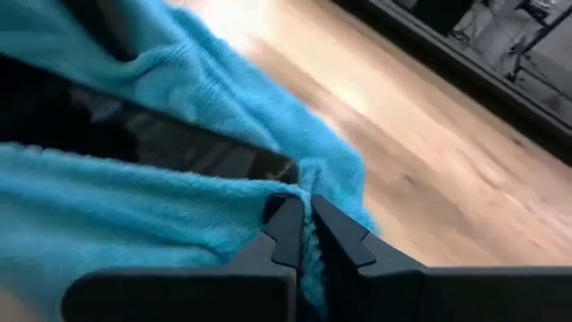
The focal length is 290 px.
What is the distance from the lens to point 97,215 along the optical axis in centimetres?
11.6

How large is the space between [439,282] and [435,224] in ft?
0.519

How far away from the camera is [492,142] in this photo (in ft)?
0.765

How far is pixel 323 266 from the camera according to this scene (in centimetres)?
8.0

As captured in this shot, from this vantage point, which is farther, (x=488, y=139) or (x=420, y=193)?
(x=488, y=139)

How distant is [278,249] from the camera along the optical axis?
6.5 centimetres

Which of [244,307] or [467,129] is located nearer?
[244,307]

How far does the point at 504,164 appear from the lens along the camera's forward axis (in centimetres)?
22.2

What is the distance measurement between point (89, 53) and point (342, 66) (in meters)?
0.172

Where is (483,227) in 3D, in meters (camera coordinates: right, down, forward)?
(0.127, 0.043, 0.182)

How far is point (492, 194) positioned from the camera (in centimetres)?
20.0

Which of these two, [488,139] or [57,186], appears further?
[488,139]

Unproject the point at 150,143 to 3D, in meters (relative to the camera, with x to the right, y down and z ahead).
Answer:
(-0.064, -0.008, 0.138)

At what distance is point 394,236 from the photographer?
0.525 ft

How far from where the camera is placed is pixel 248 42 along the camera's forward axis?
0.218 m

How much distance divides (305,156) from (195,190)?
0.053 meters

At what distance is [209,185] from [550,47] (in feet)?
10.440
